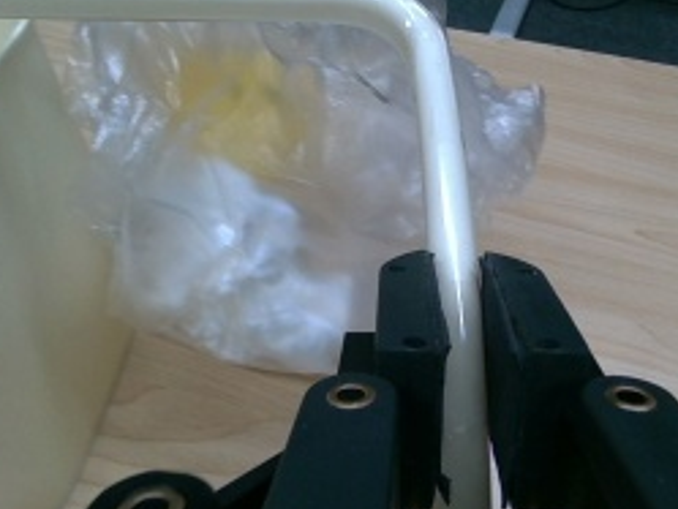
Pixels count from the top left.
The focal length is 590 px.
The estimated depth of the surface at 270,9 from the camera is 16.5 cm.
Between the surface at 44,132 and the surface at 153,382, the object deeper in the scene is the surface at 153,382.
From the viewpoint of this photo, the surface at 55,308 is 23.0 cm away.
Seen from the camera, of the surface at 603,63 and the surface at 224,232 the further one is the surface at 603,63.
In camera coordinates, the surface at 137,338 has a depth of 29.3 cm.
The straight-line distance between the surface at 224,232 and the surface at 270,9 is 9.9 cm.
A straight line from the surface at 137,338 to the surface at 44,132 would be 11.3 cm long.
